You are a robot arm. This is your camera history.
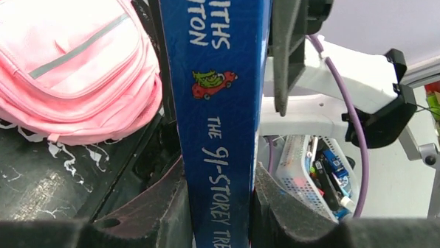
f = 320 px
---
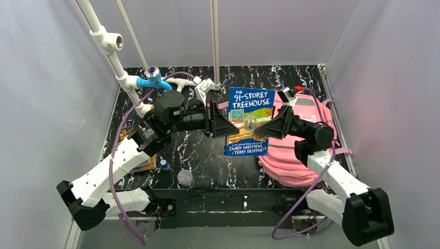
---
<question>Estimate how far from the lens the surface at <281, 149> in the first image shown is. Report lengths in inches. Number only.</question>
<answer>36.3</answer>
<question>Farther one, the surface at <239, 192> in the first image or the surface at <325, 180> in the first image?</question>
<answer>surface at <325, 180> in the first image</answer>
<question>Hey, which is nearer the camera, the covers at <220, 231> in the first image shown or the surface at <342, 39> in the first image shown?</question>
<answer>covers at <220, 231> in the first image shown</answer>
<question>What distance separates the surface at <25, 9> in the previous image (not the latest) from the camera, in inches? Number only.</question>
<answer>15.7</answer>
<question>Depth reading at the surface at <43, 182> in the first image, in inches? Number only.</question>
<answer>16.8</answer>
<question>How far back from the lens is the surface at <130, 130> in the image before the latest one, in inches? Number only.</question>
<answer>19.4</answer>
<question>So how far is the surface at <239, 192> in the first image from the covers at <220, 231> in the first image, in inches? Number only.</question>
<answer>1.0</answer>
